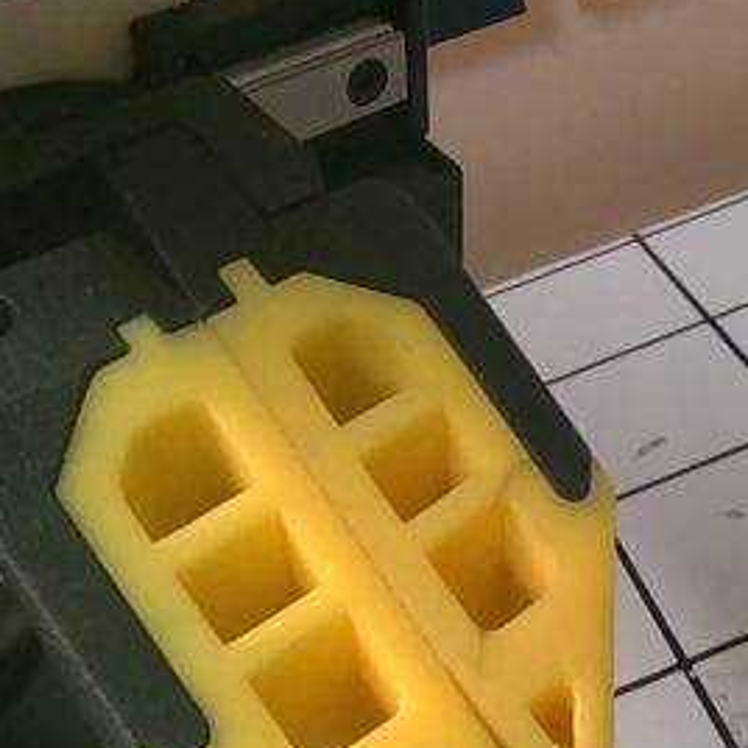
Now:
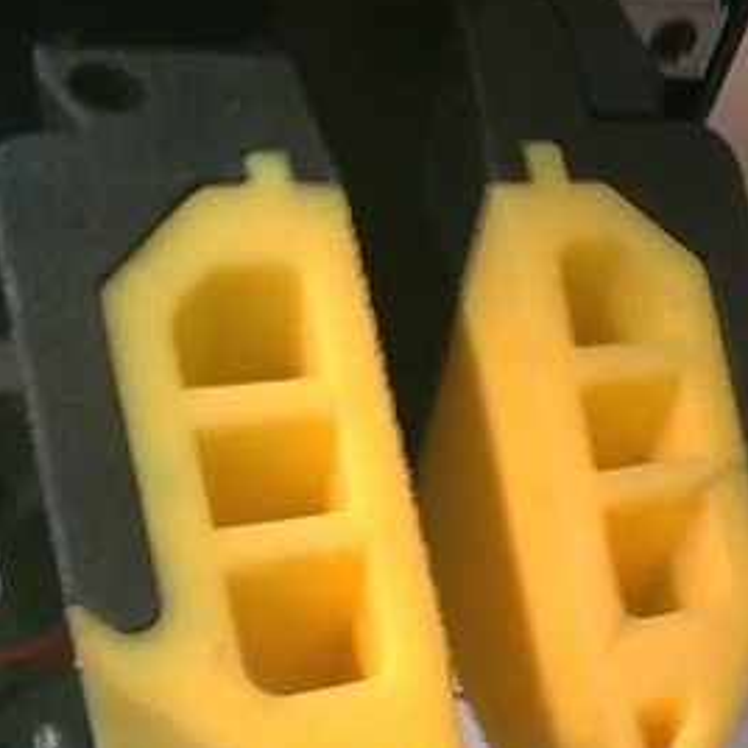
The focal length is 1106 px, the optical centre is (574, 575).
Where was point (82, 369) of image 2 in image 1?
moved
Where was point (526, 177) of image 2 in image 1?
moved
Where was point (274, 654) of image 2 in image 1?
moved
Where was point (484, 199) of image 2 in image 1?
moved
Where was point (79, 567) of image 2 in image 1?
moved
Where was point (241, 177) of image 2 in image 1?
moved
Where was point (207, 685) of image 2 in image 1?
moved
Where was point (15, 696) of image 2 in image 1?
out of view
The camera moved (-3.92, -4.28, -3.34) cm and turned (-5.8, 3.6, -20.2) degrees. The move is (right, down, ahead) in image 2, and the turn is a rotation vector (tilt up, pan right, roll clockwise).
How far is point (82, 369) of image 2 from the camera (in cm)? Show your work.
Same point in image 1: it moved, so can't triangulate
Estimated depth ~ 8.0 cm
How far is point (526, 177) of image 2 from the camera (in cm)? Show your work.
Same point in image 1: it moved, so can't triangulate
Estimated depth ~ 9.8 cm
